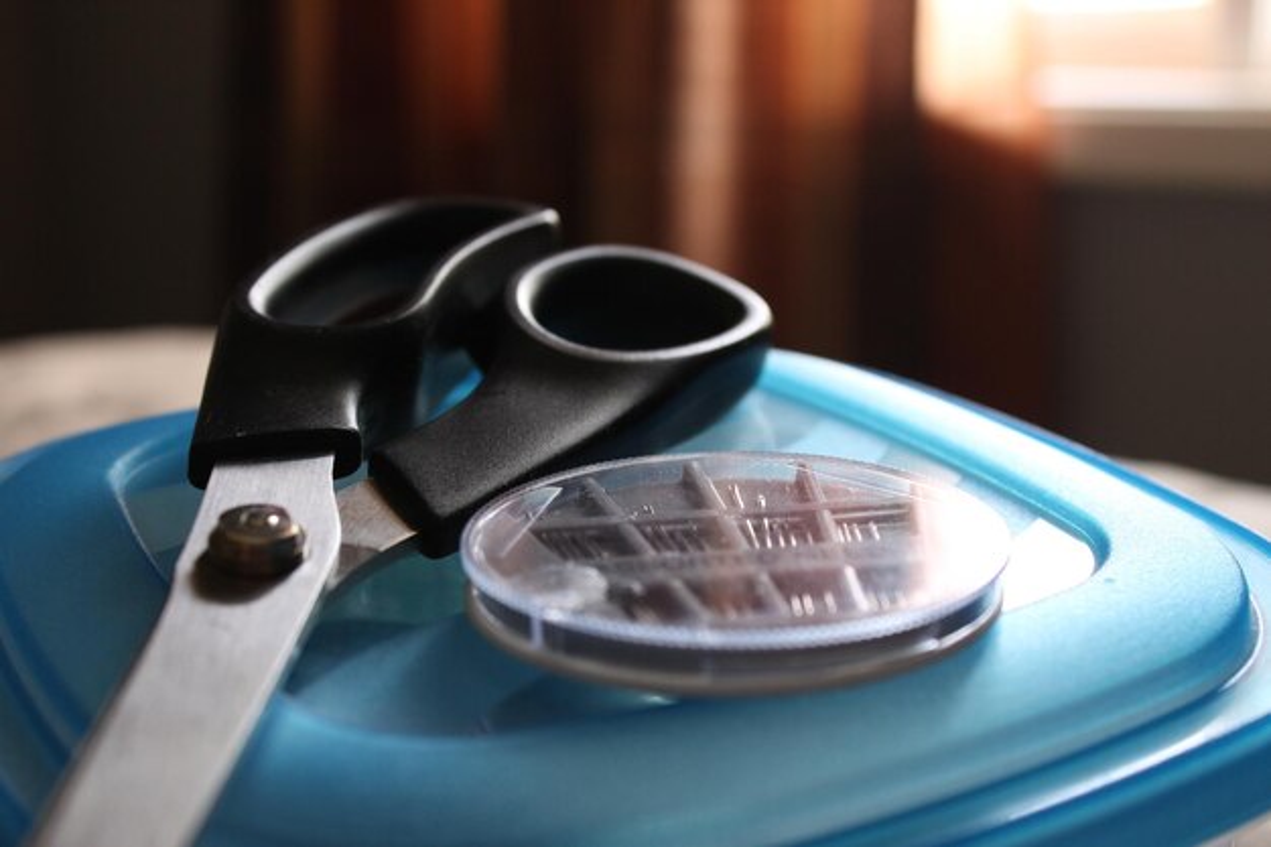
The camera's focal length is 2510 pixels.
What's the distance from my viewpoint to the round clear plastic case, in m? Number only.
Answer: 0.278
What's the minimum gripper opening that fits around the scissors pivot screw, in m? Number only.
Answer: 0.011
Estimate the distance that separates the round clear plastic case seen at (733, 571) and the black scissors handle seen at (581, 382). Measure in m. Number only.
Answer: 0.062
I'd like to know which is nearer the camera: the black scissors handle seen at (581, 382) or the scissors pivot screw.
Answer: scissors pivot screw
